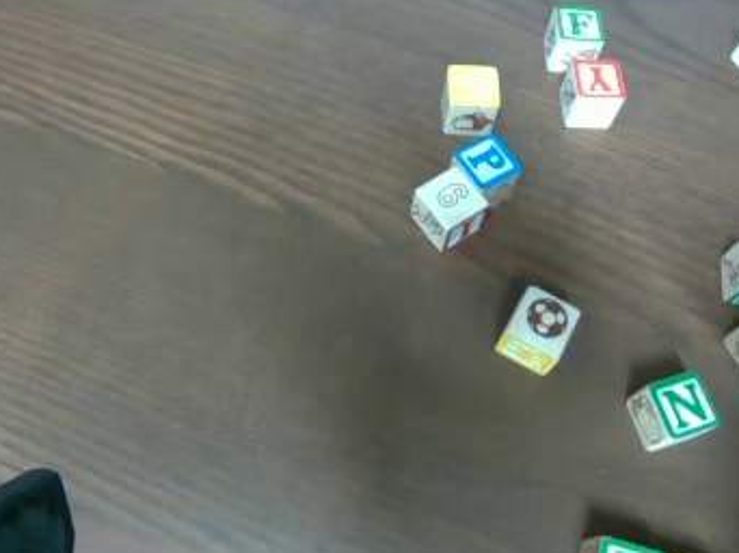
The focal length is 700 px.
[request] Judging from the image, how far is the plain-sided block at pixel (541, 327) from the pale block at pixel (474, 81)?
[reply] Roughly 15.8cm.
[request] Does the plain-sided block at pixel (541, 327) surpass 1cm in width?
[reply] Yes.
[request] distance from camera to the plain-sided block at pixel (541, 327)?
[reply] Around 35.4cm.
